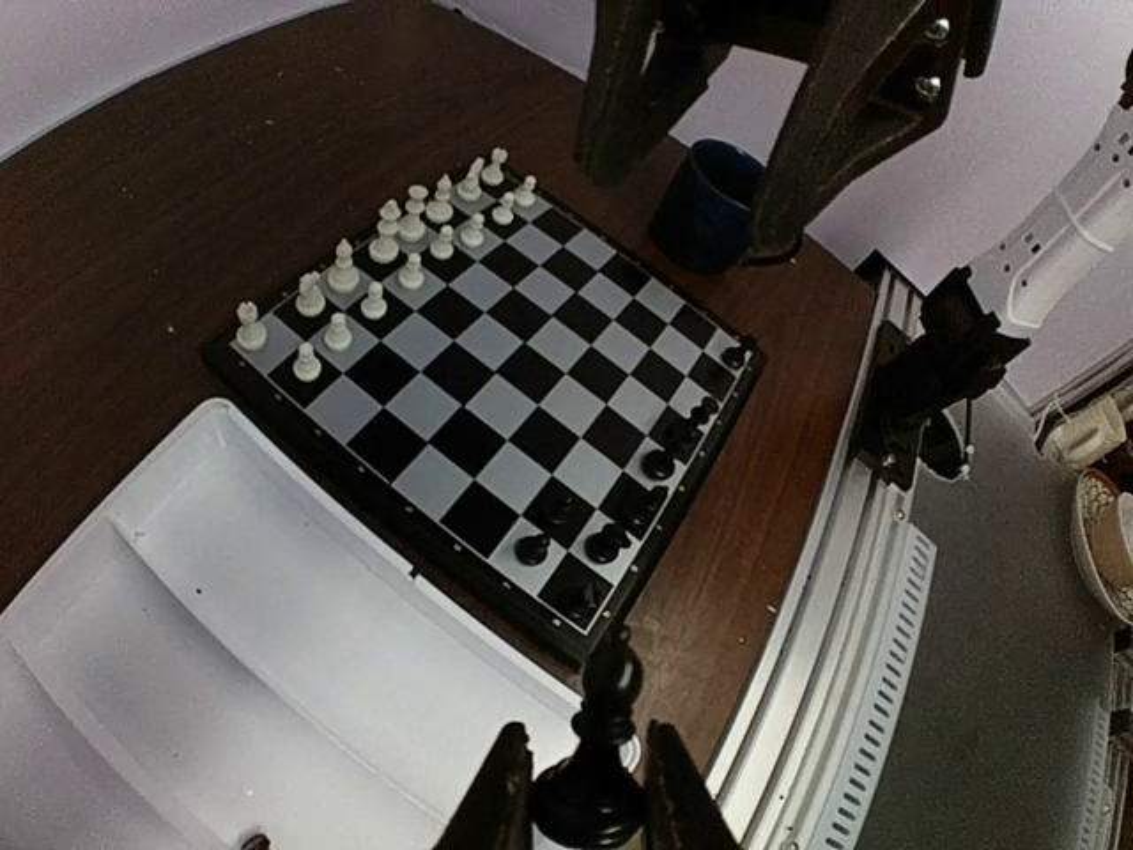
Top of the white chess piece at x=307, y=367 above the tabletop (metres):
0.04
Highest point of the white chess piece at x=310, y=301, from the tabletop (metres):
0.05
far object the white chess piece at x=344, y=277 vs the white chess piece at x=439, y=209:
white chess piece at x=439, y=209
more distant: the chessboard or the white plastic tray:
chessboard
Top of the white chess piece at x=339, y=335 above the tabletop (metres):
0.04
